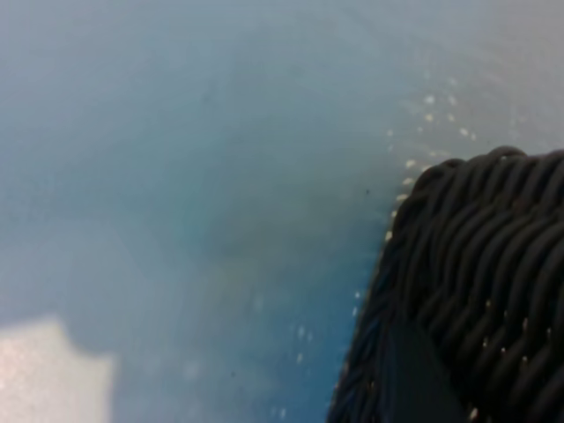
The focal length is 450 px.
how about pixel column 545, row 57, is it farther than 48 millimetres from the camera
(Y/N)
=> Y
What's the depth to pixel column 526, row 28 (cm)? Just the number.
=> 11.3
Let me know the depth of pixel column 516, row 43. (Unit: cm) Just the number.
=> 11.2
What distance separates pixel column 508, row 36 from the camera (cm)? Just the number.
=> 11.1
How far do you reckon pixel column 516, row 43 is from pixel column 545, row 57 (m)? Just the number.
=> 0.012
